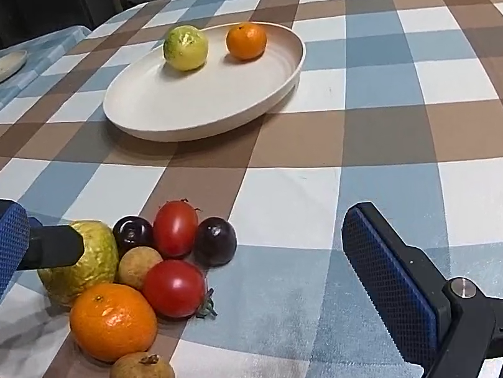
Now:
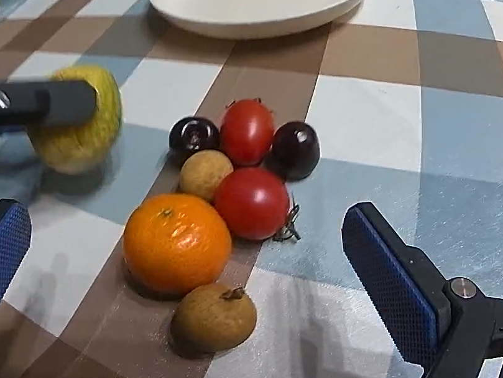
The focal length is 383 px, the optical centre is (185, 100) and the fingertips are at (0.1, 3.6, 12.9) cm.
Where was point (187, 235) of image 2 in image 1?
[113, 315]
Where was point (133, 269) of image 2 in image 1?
[79, 342]
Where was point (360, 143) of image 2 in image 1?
[279, 228]
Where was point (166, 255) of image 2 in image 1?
[97, 330]
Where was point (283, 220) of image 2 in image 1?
[198, 301]
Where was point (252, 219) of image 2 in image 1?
[172, 301]
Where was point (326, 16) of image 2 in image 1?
[258, 110]
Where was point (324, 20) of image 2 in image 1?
[256, 114]
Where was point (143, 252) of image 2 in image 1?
[82, 329]
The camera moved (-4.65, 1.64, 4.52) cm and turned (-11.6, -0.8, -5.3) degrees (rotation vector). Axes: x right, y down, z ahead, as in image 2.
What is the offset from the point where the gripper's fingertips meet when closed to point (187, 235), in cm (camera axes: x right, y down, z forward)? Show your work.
Match in image 1: (113, 315)
Lens distortion: too large to triangulate
Estimated depth ~ 15.9 cm
Right of the camera ~ 0.1 cm
Down from the camera ~ 5.9 cm
From the fingertips = (right, down, depth) - fingertips = (0.1, 5.9, 15.9) - (0.1, 3.6, 12.9) = (0.0, 2.3, 3.0) cm
Between the fingers? no
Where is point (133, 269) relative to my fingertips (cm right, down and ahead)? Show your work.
Match in image 1: (79, 342)
Lens distortion: too large to triangulate
Estimated depth ~ 16.3 cm
Right of the camera ~ -2.4 cm
Down from the camera ~ 7.8 cm
From the fingertips = (right, down, depth) - fingertips = (-2.4, 7.8, 16.3) - (0.1, 3.6, 12.9) = (-2.5, 4.2, 3.4) cm
Between the fingers? no
